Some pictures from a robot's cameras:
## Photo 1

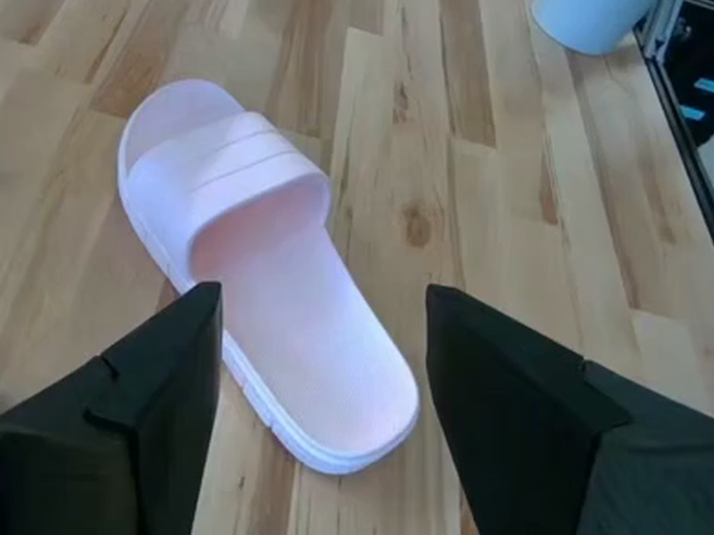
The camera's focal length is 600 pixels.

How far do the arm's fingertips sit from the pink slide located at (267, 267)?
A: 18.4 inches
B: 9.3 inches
B
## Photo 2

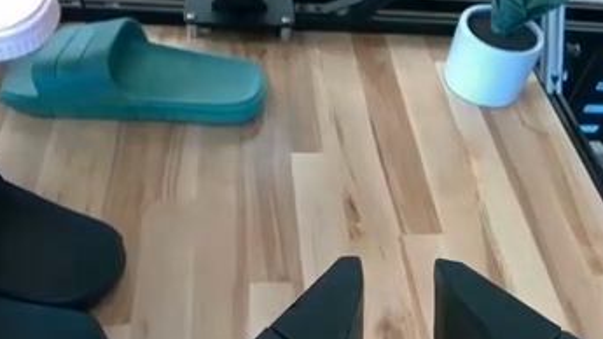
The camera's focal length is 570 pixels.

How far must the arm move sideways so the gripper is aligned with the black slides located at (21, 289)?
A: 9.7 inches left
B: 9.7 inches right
A
